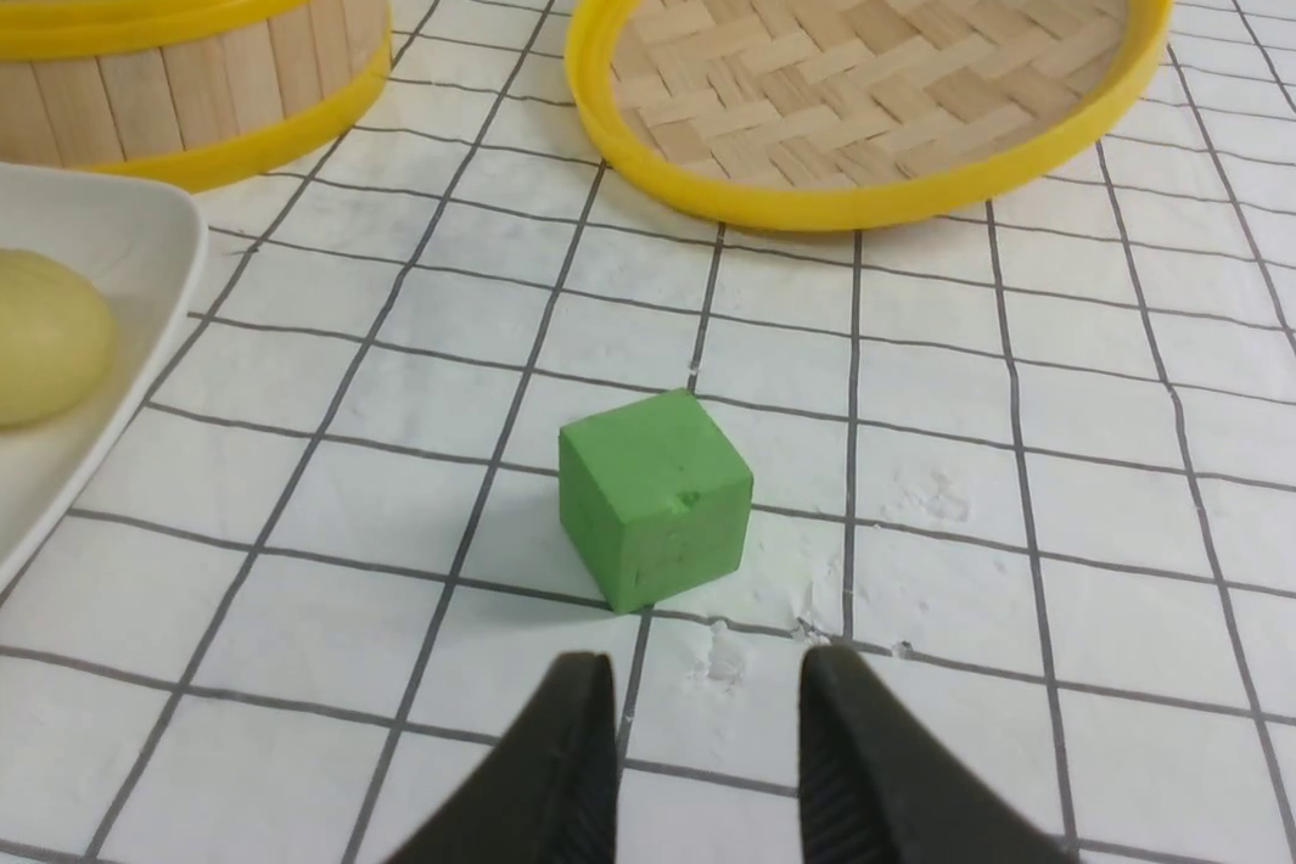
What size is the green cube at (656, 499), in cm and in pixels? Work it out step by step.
Physical span ≈ 4.7 cm
Edges: (620, 407), (692, 588)
Apparent span = √((692 − 620)² + (588 − 407)²) = 195 px
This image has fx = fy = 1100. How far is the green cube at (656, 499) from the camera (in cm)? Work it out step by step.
Depth = focal length × physical span / apparent span = 1100 × 4.7 / 195 = 26.5 cm
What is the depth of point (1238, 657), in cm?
26.8
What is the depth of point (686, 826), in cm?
22.9
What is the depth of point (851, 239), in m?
0.384
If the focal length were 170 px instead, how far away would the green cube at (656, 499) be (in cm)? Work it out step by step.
Depth = focal length × physical span / apparent span = 170 × 4.7 / 195 = 4.1 cm
